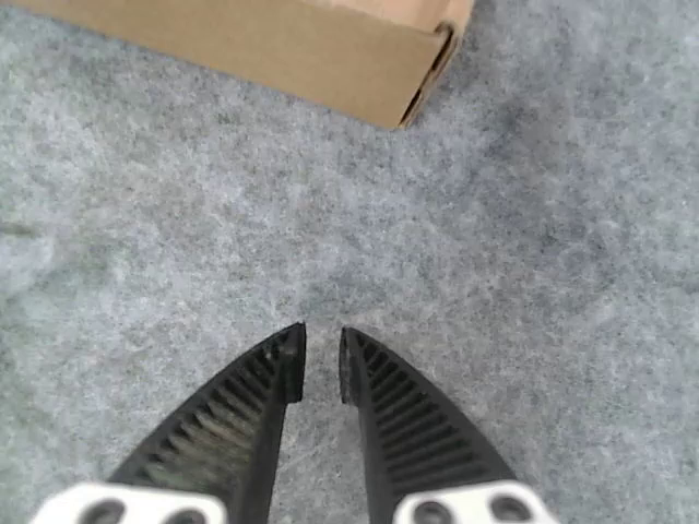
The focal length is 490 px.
depth at the surface at x=74, y=111 (centimeters) = 15.8
depth at the surface at x=481, y=343 (centimeters) = 16.2
depth at the surface at x=346, y=68 (centimeters) = 13.6
depth at the surface at x=536, y=386 (centimeters) = 16.2
depth at the surface at x=435, y=359 (centimeters) = 16.0
depth at the surface at x=381, y=294 (centimeters) = 16.3
depth to the surface at x=153, y=483 (centimeters) = 8.0
true distance the surface at x=435, y=359 to the surface at x=481, y=343 (centimeters) = 1.6
